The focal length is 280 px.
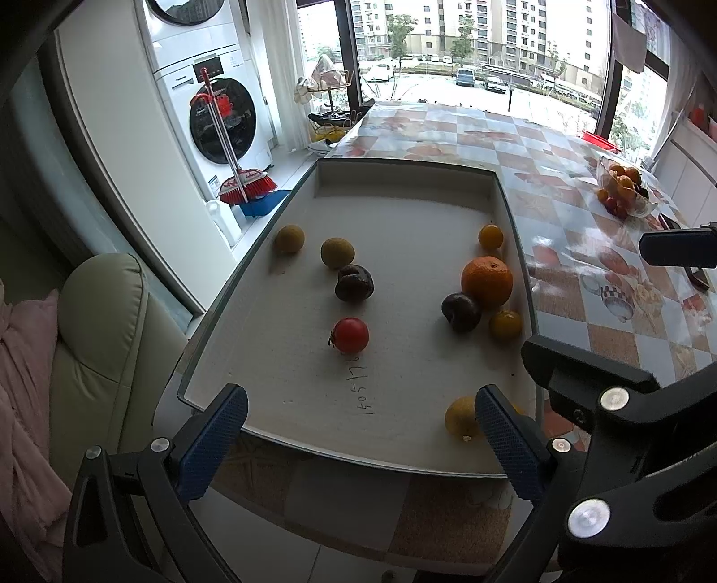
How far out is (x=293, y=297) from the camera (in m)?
0.21

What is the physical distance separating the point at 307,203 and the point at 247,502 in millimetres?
280

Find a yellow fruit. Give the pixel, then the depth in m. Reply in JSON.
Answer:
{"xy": [462, 418], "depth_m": 0.130}

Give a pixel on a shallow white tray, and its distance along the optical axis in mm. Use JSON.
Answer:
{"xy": [403, 180], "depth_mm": 285}

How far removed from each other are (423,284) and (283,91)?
179.8 centimetres

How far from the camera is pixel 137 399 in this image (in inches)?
15.59

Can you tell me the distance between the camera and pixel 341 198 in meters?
0.29

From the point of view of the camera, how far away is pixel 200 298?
90.6 centimetres

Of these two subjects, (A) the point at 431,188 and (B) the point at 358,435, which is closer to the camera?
(B) the point at 358,435

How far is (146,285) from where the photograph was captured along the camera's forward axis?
42.2 centimetres

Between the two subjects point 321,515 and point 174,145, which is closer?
point 321,515

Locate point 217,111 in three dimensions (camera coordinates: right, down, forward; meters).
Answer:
(-0.577, -0.787, 0.797)

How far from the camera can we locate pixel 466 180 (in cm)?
26.7

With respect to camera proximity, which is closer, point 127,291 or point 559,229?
point 559,229

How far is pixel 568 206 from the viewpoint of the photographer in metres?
0.27

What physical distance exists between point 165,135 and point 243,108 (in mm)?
796

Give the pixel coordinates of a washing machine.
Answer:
[229,120]

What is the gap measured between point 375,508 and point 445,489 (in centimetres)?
4.1

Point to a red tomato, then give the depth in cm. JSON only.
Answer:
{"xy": [350, 334], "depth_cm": 16.8}

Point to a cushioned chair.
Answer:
[99,341]

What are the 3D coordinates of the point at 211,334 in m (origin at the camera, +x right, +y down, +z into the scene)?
(-0.101, 0.019, 0.167)

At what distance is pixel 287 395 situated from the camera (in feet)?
0.55
